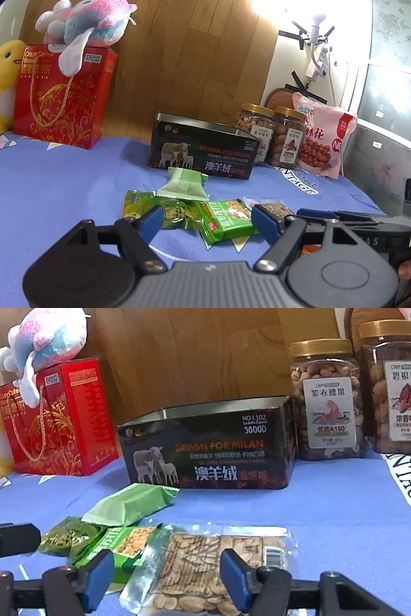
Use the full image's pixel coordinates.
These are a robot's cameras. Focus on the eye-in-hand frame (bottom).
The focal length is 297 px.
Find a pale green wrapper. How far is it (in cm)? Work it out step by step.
Position in the image: (130, 504)
Edge pixels: (93, 524), (167, 486)
Size in pixels = √((167 − 93)² + (524 − 486)²) = 83 px
Physical size ≈ 8.7 cm
Depth = focal length × physical size / size in pixels = 297 × 8.7 / 83 = 31.1 cm
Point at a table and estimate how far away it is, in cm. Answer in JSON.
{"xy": [352, 516], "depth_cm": 21.0}
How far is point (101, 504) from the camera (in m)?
0.30
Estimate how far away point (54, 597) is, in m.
0.07
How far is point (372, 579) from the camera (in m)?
0.14
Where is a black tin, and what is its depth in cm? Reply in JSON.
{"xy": [209, 447], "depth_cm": 31.8}
